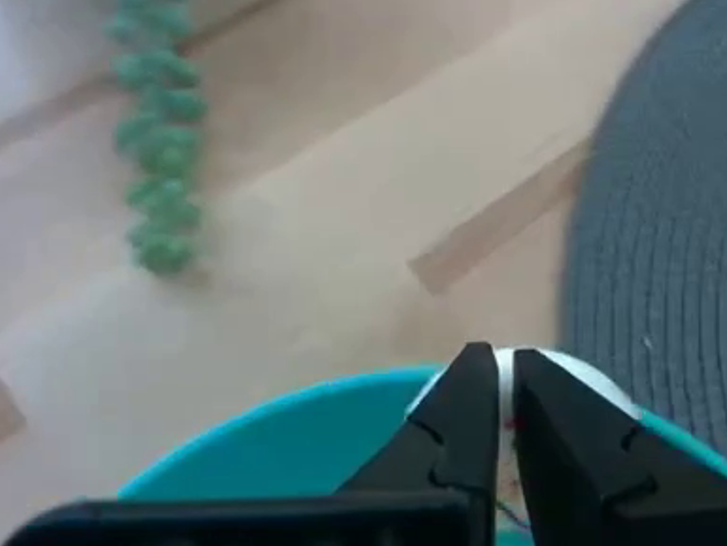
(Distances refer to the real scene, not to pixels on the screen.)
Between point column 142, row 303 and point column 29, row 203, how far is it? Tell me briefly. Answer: About 41 mm apart.
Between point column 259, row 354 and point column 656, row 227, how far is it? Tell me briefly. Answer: About 118 mm apart.
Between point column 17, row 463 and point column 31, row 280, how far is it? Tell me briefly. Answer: About 44 mm apart.
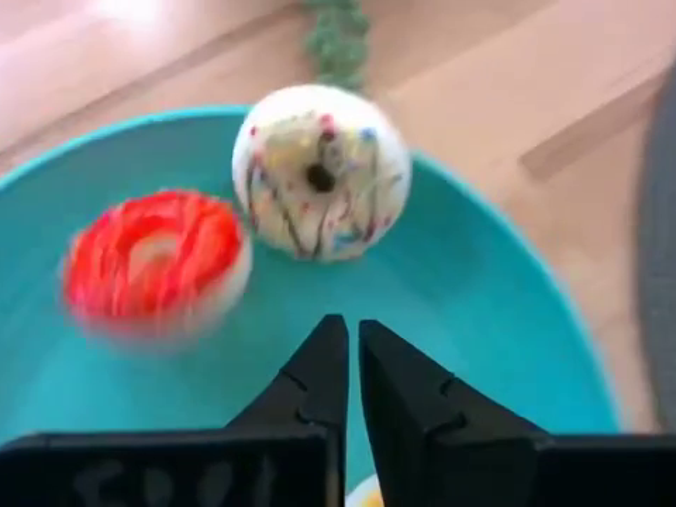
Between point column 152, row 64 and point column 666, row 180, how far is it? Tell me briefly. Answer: About 186 mm apart.
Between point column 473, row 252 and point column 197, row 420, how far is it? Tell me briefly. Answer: About 98 mm apart.
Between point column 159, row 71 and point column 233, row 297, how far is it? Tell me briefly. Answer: About 95 mm apart.
